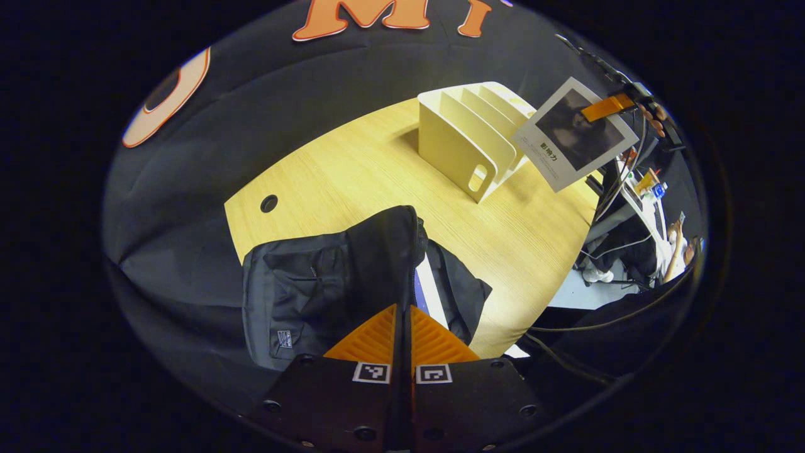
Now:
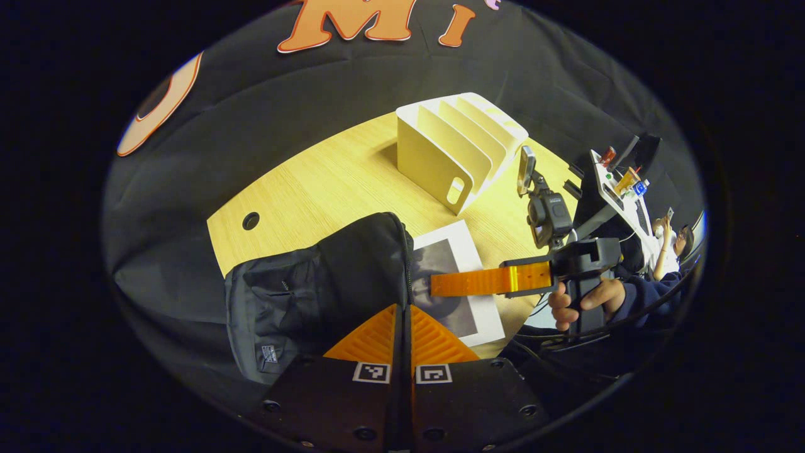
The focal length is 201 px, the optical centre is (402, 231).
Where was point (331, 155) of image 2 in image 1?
[351, 139]
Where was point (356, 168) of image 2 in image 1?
[377, 153]
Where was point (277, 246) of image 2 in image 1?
[295, 229]
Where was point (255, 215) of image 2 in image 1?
[273, 198]
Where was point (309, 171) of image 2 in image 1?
[328, 155]
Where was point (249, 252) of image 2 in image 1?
[267, 234]
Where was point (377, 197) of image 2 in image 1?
[397, 181]
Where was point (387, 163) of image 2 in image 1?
[408, 148]
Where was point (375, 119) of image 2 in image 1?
[395, 104]
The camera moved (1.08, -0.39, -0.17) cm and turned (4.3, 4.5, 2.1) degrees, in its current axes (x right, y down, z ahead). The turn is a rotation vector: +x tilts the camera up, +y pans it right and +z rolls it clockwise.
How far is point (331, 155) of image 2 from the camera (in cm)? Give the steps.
Same point in image 1: (351, 139)
Lens distortion: too large to triangulate
Depth by eye ≈ 58.4 cm
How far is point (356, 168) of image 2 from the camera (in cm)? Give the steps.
Same point in image 1: (377, 153)
Lens distortion: too large to triangulate
Depth by eye ≈ 55.6 cm
